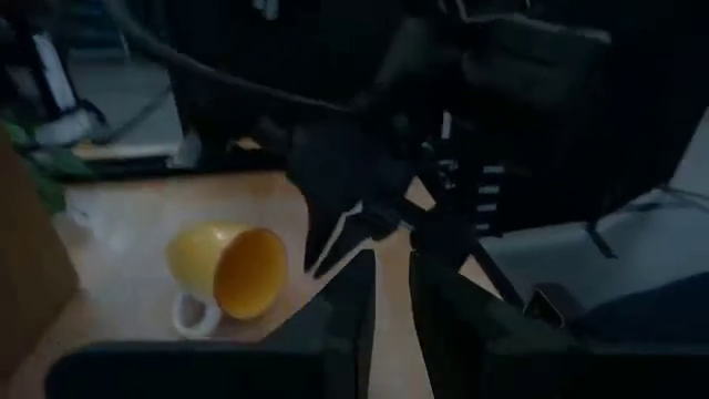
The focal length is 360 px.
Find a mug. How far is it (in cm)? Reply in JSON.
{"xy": [249, 264], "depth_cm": 36.7}
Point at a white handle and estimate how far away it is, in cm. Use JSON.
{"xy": [195, 331], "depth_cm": 32.9}
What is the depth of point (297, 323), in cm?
6.3
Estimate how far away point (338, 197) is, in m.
0.22
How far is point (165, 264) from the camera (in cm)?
41.8
